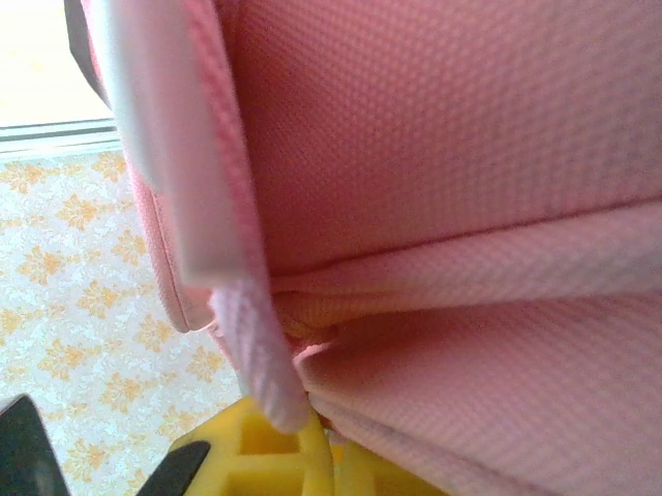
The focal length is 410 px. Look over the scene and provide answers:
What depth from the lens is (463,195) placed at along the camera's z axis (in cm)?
5.2

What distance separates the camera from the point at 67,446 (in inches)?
21.75

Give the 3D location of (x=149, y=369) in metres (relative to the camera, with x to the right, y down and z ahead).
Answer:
(-0.283, 0.190, 0.611)

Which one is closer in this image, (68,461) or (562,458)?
(562,458)

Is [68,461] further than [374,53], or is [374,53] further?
[68,461]

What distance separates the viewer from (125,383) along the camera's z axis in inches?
23.41

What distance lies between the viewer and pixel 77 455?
1.818ft

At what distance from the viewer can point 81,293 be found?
0.601 meters

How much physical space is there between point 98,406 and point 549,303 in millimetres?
680

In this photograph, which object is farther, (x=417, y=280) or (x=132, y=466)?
(x=132, y=466)

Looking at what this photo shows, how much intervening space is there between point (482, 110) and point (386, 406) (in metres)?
0.044

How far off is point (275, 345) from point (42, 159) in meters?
0.732

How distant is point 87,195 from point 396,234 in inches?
27.78

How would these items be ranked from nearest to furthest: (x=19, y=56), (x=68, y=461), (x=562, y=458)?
(x=562, y=458), (x=19, y=56), (x=68, y=461)

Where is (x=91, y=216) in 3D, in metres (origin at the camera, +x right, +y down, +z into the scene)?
(-0.383, -0.044, 0.631)

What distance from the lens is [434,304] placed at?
5.8cm

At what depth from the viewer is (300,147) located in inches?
2.52

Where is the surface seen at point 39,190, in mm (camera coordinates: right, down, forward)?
(-452, -83, 612)

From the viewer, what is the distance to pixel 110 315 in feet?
1.996

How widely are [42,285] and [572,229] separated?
70.9 cm

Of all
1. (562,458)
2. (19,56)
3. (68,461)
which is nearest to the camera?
(562,458)

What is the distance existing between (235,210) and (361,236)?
0.78 inches

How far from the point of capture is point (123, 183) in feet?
2.163
